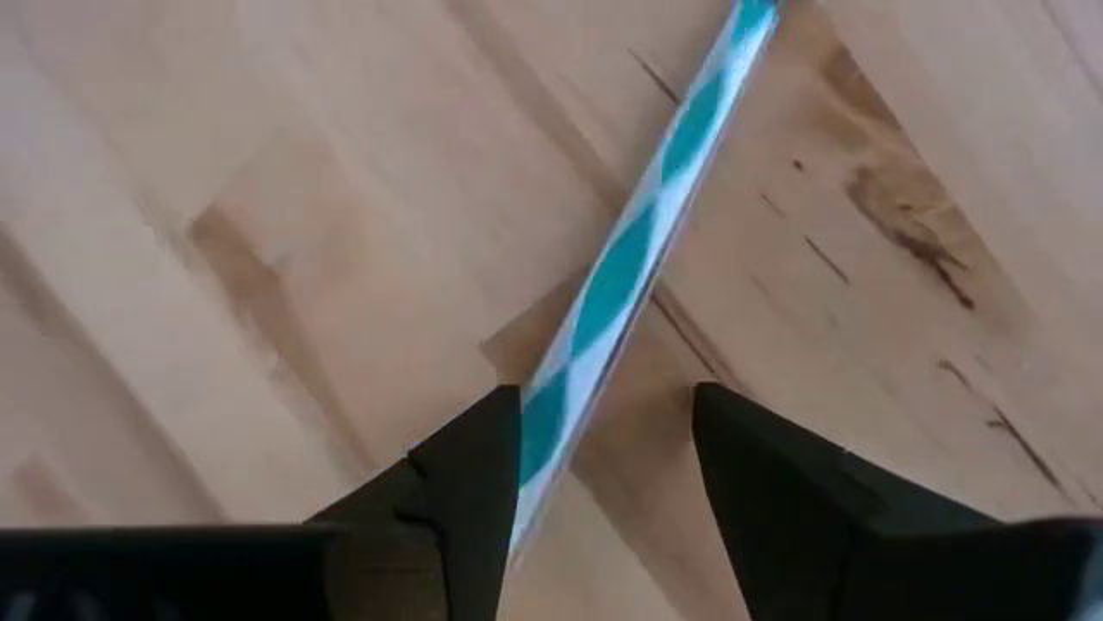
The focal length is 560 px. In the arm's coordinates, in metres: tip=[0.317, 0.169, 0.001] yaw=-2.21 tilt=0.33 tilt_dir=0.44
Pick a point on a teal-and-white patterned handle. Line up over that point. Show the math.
Teal-and-white patterned handle: pixel (579, 356)
Spot straight below the gripper: (629, 383)
Offset right in the image ≈ -0.009 m
Offset up in the image ≈ 0.008 m
Image right, in the arm's axes = (cos(yaw), sin(yaw)) = (cos(-2.21), sin(-2.21)) = (-0.597, -0.803)
Image up, in the arm's axes = (-sin(yaw), cos(yaw)) = (0.803, -0.597)
Move = offset right * image right + offset up * image up = -0.009 * (-0.597, -0.803) + 0.008 * (0.803, -0.597) = (0.012, 0.002) m
Goal = tip + move = (0.317, 0.169) + (0.012, 0.002) = (0.329, 0.171) m
Length of the move = sqrt(0.012^2 + 0.002^2) = 0.012 m
Already lined up (within 0.02 m)? 0.012 < 0.02, so yes
